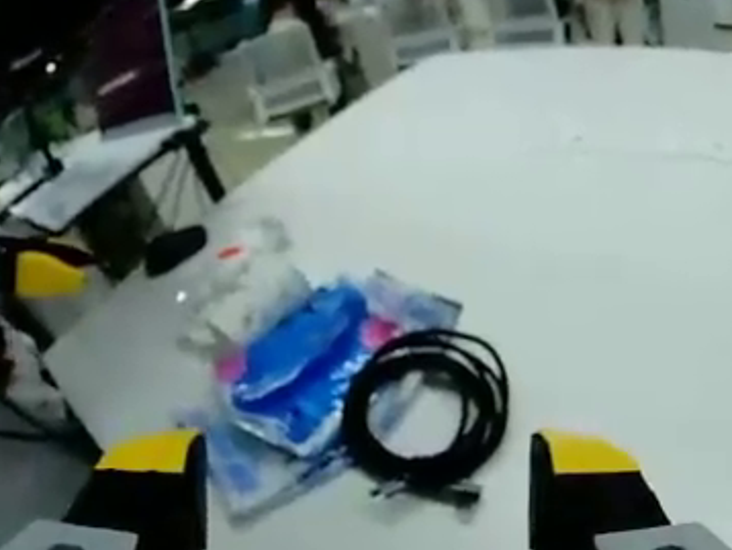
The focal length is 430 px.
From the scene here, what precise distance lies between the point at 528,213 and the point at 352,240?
18.8 cm

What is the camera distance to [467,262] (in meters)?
0.381

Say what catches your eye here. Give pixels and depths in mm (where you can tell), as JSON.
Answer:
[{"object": "cable", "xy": [426, 403]}, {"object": "packet", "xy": [303, 360], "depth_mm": 291}]

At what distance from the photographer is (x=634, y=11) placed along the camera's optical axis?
1.890 m

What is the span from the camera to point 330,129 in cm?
80.7

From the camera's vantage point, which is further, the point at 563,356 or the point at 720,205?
the point at 720,205

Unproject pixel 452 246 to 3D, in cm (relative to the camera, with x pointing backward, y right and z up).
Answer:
(-40.6, 8.2, 2.7)

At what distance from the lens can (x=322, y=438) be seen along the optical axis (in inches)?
10.38

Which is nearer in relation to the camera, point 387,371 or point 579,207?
point 387,371

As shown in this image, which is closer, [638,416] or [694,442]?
[694,442]

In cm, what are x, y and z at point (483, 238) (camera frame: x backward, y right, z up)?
(-40.3, 11.2, 3.4)

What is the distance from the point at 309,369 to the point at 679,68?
0.882 meters

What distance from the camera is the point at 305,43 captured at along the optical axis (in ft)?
7.361

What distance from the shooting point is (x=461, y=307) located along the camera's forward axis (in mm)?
308

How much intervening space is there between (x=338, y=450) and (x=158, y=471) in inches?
7.59

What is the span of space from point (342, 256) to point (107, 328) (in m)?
0.308

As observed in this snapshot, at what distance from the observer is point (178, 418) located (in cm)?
32.4

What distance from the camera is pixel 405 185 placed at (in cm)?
53.2
